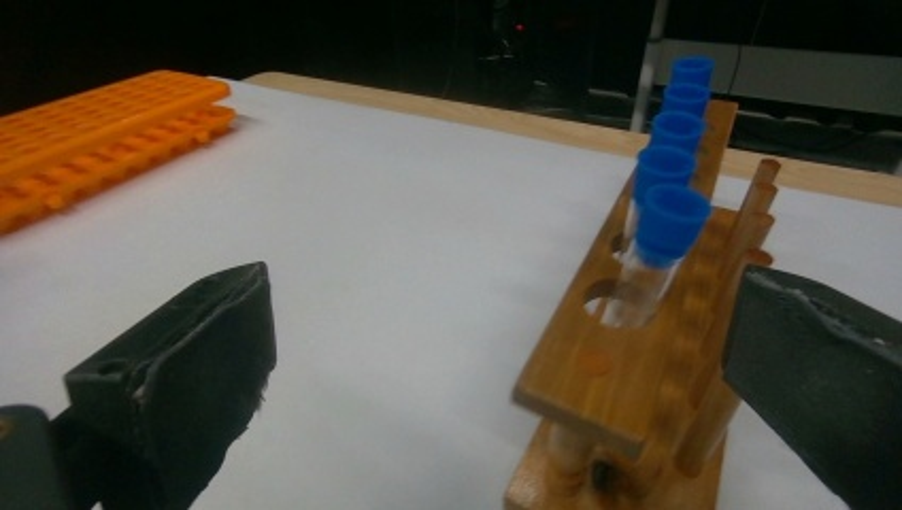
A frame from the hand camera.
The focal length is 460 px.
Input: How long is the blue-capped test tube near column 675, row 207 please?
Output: 44 mm
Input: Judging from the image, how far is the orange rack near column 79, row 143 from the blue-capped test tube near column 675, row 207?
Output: 448 mm
